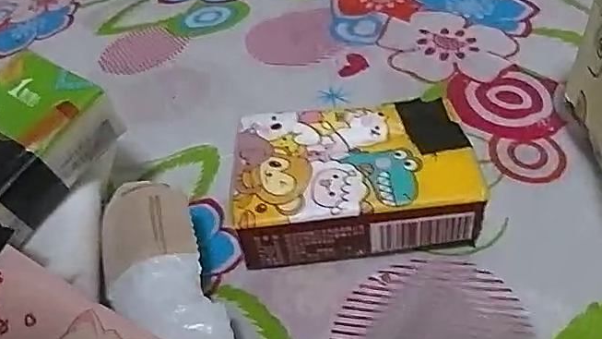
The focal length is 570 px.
Q1. If this photo were flipped top-to-bottom, on which side would the cloth at [464, 3] appear, right or left?
A1. right

Q2. Which image half, left or right, should the arm drop a lid in so it is on the other side from the part of the cloth at [464, 3]?
A2. left

